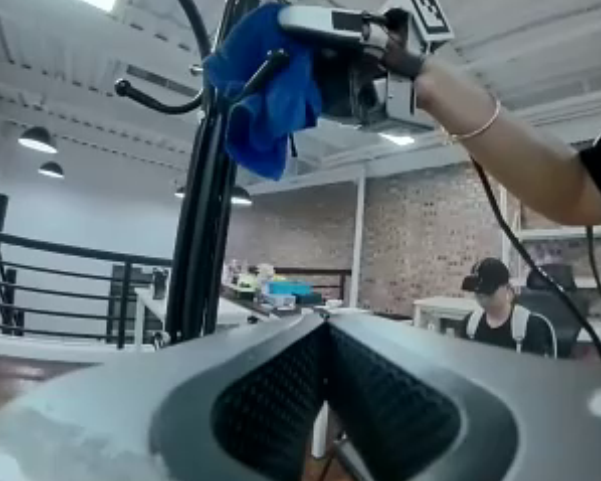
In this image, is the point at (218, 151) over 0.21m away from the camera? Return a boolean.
True
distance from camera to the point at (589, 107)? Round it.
About 2.0m
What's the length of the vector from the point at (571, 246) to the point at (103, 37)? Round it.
About 4.7m
